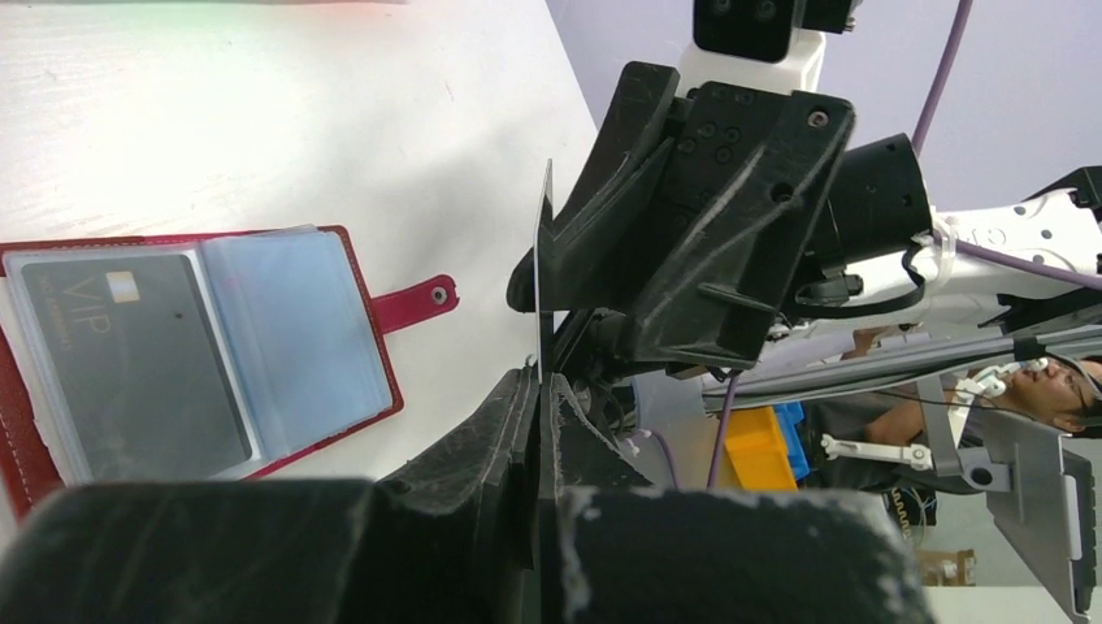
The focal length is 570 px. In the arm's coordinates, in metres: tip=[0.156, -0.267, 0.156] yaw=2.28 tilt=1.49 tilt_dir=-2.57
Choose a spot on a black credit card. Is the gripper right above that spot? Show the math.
Black credit card: pixel (120, 311)
Where the gripper would land: (225, 457)
Offset right in the image: about -0.051 m
Offset up in the image: about 0.039 m
Image right, in the arm's axes = (cos(yaw), sin(yaw)) = (cos(2.28), sin(2.28)) = (-0.651, 0.759)
Image up, in the arm's axes = (-sin(yaw), cos(yaw)) = (-0.759, -0.651)
Move = offset right * image right + offset up * image up = -0.051 * (-0.651, 0.759) + 0.039 * (-0.759, -0.651) = (0.004, -0.064) m
New position = tip + move = (0.156, -0.267) + (0.004, -0.064) = (0.160, -0.331) m
Distance to move = sqrt(0.004^2 + (-0.064)^2) = 0.064 m
Lined up (within 0.02 m)? 0.064 >= 0.02, so no
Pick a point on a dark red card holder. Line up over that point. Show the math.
Dark red card holder: pixel (403, 308)
Where the gripper would land: (225, 457)
Offset right in the image: about 0.074 m
Offset up in the image: about 0.105 m
Image right, in the arm's axes = (cos(yaw), sin(yaw)) = (cos(2.28), sin(2.28)) = (-0.651, 0.759)
Image up, in the arm's axes = (-sin(yaw), cos(yaw)) = (-0.759, -0.651)
Move = offset right * image right + offset up * image up = 0.074 * (-0.651, 0.759) + 0.105 * (-0.759, -0.651) = (-0.128, -0.012) m
New position = tip + move = (0.156, -0.267) + (-0.128, -0.012) = (0.028, -0.279) m
Distance to move = sqrt((-0.128)^2 + (-0.012)^2) = 0.129 m
Lined up to begin with (within 0.02 m)? 0.129 >= 0.02, so no
